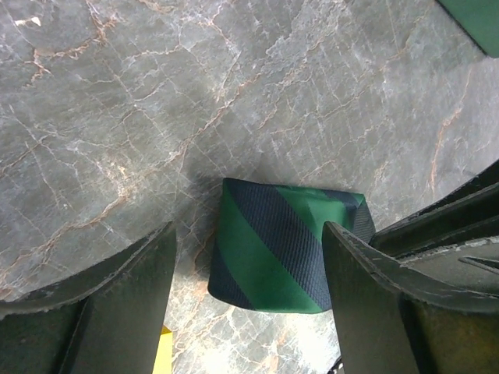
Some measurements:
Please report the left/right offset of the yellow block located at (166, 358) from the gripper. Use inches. I'd say 1.6 in to the left.
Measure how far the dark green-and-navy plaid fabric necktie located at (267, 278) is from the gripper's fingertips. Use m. About 0.027 m straight-line.
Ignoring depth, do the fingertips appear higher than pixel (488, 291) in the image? Yes.
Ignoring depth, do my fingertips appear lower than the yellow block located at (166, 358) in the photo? No.
